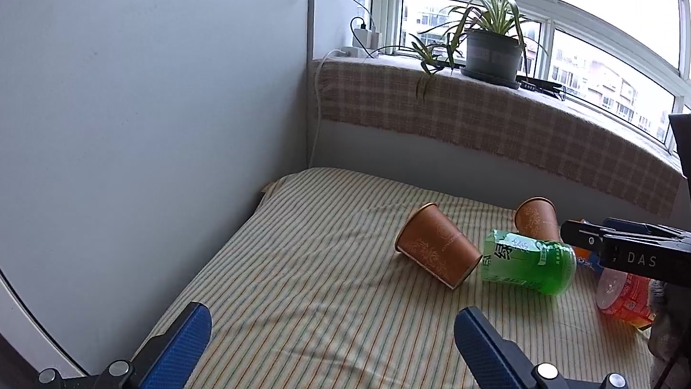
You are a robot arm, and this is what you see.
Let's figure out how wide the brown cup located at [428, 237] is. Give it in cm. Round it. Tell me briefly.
I'd put it at 6 cm.
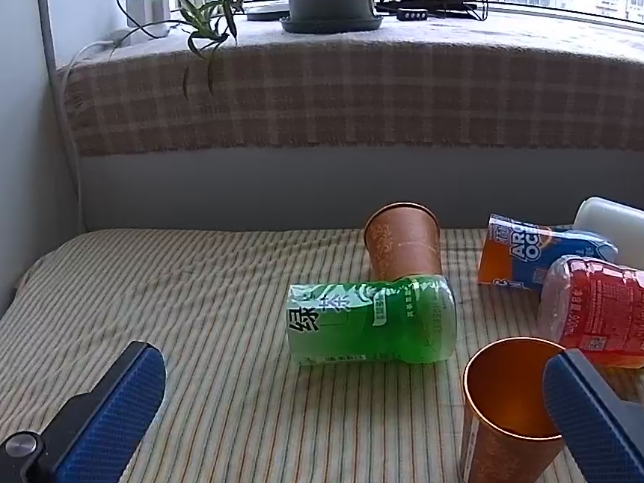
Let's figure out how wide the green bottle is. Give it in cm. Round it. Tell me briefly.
I'd put it at 5 cm.
